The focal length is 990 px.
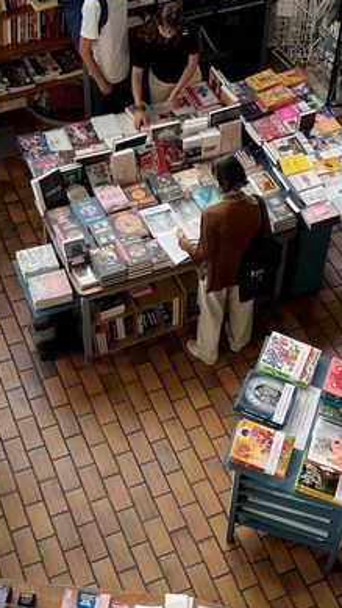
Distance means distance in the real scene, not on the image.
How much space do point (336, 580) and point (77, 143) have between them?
3.48m

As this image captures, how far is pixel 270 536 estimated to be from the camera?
611cm

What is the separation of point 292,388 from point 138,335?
5.31 ft

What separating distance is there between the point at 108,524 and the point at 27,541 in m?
0.49

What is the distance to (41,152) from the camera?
7.10 metres

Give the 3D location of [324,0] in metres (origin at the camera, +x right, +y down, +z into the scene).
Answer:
(1.27, -2.52, 8.06)

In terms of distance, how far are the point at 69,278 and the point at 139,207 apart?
75 centimetres

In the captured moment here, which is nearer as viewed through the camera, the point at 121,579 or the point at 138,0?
the point at 121,579

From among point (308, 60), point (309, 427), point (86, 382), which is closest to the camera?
point (309, 427)

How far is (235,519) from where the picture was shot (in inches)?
230

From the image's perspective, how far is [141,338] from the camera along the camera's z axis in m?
6.98

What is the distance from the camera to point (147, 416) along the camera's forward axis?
6.65 metres

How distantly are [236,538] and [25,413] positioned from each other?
1.62 meters

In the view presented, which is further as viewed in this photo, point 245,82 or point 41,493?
point 245,82

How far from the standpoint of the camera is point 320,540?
18.8 feet

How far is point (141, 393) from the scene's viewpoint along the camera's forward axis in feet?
22.2

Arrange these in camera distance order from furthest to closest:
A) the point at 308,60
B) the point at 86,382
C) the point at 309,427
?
1. the point at 308,60
2. the point at 86,382
3. the point at 309,427

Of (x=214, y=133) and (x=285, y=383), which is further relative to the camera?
(x=214, y=133)

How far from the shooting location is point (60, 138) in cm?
718

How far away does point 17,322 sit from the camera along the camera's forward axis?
710 centimetres

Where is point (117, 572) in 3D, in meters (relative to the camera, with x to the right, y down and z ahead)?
(-0.31, 1.57, 5.93)

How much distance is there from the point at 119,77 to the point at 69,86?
2.87 ft

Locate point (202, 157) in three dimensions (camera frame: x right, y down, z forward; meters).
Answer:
(0.23, -1.07, 7.15)
